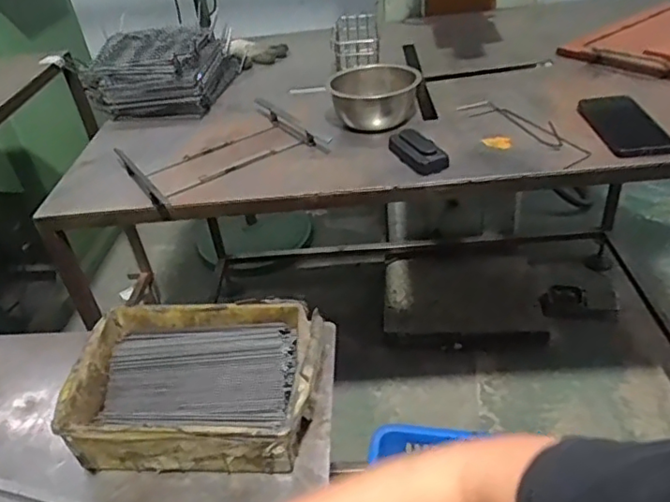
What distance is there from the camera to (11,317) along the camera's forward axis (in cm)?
188.8

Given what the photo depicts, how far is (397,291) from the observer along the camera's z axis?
172.1cm

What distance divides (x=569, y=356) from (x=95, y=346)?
4.167 feet

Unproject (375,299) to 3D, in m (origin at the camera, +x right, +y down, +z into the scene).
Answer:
(0.119, 0.144, 1.727)

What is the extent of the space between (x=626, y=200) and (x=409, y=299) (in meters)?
0.82

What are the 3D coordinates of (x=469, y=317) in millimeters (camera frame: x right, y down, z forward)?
(371, 182, 1615)

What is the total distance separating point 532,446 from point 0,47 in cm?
180.6

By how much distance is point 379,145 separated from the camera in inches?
35.11

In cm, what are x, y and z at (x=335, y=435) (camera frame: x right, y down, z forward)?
(0.2, 44.6, 139.5)

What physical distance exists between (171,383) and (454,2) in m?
1.15

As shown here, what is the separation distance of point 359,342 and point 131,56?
3.076 feet

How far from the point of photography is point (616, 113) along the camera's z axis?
87.6 cm

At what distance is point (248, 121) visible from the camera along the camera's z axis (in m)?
1.02

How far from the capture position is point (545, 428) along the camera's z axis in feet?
4.47

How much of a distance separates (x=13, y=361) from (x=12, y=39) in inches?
52.06

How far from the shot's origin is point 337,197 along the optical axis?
2.671 ft

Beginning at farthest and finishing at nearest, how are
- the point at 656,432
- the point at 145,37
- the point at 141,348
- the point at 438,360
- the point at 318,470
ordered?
the point at 438,360 > the point at 656,432 > the point at 145,37 > the point at 141,348 > the point at 318,470

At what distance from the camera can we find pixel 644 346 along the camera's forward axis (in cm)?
147.1

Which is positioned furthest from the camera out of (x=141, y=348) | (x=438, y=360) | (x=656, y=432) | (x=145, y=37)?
(x=438, y=360)

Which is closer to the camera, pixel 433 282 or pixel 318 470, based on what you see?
pixel 318 470

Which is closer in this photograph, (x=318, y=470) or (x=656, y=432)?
(x=318, y=470)

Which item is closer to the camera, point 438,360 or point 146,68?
point 146,68

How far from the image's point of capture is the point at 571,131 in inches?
33.74
